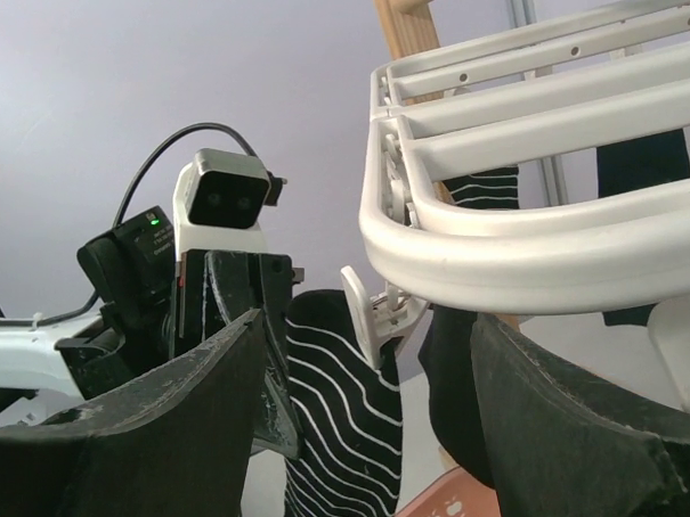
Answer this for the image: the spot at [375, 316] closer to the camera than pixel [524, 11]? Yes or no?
Yes
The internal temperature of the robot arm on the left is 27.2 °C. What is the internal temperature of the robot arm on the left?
27.2 °C
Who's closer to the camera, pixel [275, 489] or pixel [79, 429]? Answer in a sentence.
That would be pixel [79, 429].
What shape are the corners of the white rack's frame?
Smoothly rounded
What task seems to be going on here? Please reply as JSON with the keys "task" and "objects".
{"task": "handling striped fabric at a white slatted rack, possibly hanging or removing laundry", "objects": ["white slatted rack", "dark striped fabric", "robot gripper"]}
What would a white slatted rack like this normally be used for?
It is normally used for hanging or draping items such as clothes, often so they can dry.
